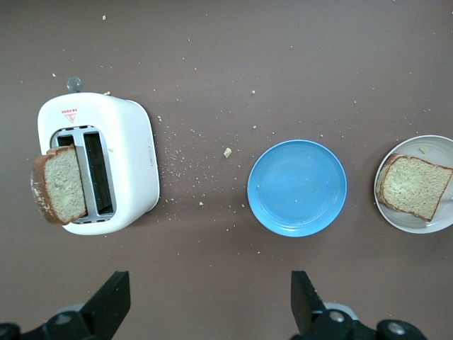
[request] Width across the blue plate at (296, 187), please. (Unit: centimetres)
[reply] 19.7 cm
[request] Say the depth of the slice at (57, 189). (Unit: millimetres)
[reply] 371 mm
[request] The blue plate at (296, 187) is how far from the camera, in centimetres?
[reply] 56.3 cm
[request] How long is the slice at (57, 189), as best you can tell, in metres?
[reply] 0.105 m
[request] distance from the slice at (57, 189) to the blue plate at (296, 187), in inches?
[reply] 16.5 in
